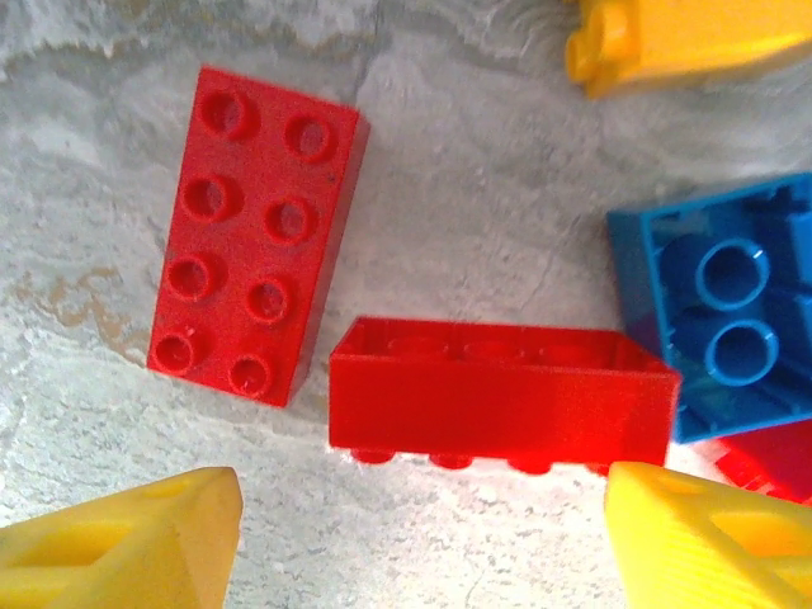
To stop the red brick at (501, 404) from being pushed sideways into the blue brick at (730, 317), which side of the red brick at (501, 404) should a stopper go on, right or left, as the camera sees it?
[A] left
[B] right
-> [B]
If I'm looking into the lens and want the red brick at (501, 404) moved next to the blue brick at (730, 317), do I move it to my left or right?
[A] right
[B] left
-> [B]
